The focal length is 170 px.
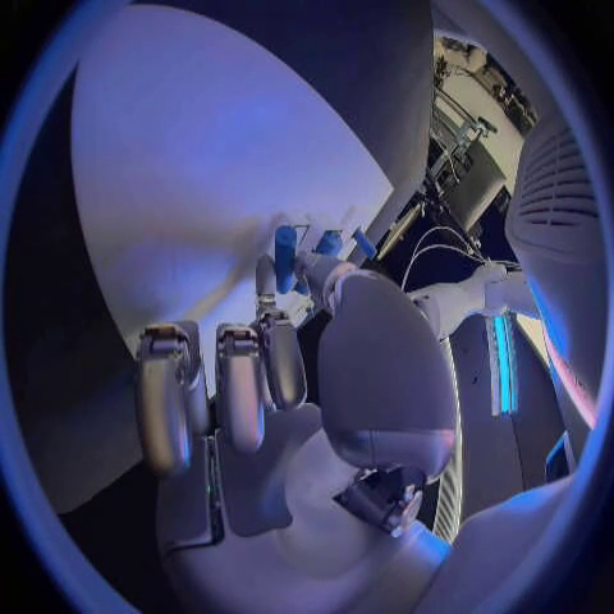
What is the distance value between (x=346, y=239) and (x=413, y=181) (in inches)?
13.16

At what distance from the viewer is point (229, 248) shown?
9.9cm

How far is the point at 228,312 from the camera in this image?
0.487 ft

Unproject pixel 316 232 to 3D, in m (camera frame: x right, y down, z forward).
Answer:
(0.012, -0.049, 0.136)

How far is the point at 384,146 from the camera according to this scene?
144 mm

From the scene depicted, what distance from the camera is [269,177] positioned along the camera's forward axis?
0.084 metres

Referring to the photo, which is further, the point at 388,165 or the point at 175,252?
the point at 388,165

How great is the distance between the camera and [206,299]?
11.2cm

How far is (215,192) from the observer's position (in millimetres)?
67

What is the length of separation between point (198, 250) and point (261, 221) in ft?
0.138

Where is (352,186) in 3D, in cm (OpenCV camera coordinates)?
(5.2, -9.9, 15.6)

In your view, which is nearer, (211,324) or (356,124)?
(356,124)

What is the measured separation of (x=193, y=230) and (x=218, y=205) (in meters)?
0.016

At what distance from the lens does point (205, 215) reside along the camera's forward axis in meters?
0.071

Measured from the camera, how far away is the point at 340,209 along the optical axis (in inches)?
6.81

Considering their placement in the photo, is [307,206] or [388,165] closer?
[307,206]

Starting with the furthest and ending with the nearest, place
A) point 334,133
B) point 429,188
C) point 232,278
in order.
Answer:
point 429,188 > point 232,278 > point 334,133

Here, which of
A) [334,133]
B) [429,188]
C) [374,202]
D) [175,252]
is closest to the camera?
[175,252]

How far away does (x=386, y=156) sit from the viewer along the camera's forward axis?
0.166m

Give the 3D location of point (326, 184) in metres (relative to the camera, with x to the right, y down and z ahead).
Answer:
(0.020, -0.080, 0.127)

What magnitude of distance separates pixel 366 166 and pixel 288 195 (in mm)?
105

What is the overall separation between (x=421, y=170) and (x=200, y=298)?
0.568m
